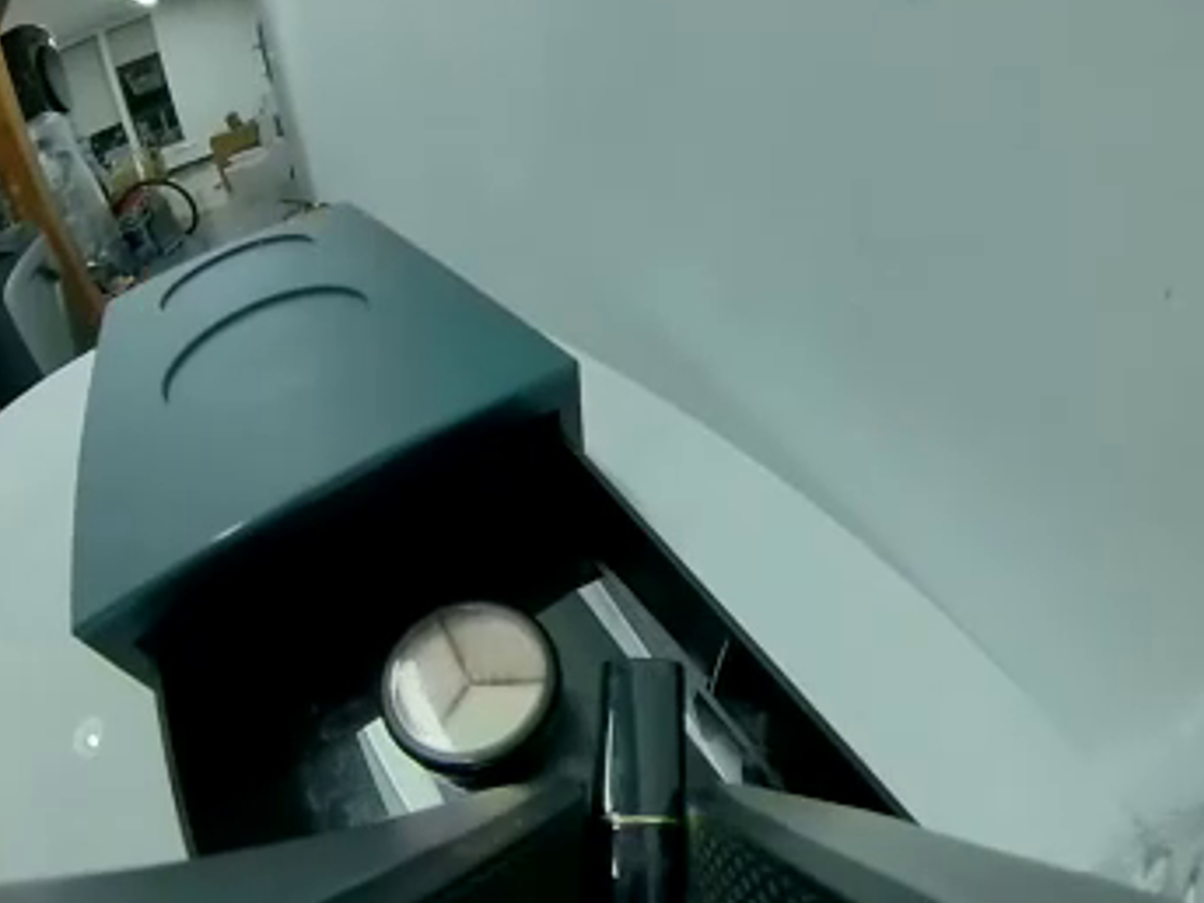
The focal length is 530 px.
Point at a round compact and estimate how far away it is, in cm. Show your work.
Pixel: (467, 680)
Edges: (418, 762), (519, 610)
Apparent size = sqrt((519 - 418)^2 + (762 - 610)^2) = 182 px
True size: about 4.9 cm
Depth = focal length * true size / apparent size = 530 * 4.9 / 182 = 14.3 cm
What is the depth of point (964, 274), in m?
0.115
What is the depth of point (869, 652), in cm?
17.0
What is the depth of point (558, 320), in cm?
32.3
